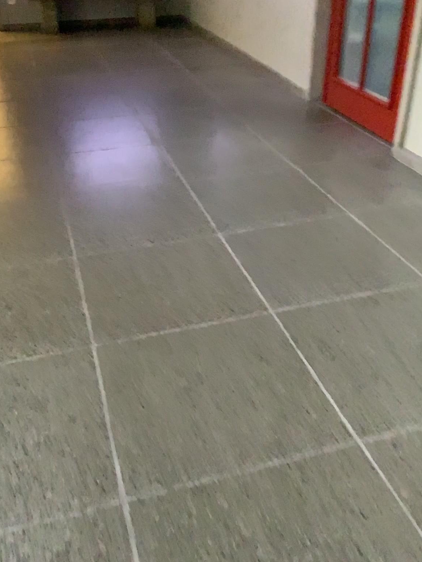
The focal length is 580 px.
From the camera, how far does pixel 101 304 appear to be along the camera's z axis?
90.3 inches

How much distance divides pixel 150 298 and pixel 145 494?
927mm

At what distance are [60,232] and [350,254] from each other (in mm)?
1371

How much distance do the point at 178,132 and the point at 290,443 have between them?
2.86 meters

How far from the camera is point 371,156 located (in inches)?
142

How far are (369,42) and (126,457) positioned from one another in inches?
127

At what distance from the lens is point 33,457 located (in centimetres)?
166

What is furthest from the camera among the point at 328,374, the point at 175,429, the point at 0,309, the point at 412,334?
the point at 0,309

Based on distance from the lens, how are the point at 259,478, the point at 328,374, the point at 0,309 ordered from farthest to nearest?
the point at 0,309
the point at 328,374
the point at 259,478

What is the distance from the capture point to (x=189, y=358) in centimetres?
202

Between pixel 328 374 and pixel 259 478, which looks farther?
pixel 328 374

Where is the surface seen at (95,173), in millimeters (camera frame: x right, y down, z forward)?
(-684, -643, 3456)

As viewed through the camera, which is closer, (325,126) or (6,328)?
(6,328)

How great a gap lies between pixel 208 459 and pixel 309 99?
363 cm

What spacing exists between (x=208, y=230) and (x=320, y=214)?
594 mm

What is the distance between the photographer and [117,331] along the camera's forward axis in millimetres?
2145

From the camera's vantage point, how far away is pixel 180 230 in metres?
2.82

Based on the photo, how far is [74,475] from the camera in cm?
160

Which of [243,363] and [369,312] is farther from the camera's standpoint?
[369,312]

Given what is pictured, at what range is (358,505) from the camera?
1512mm

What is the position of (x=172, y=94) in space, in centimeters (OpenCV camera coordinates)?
(-33, -158, 492)

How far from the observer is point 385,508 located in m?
1.50

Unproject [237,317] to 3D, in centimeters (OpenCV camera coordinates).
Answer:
(10, 14, 222)
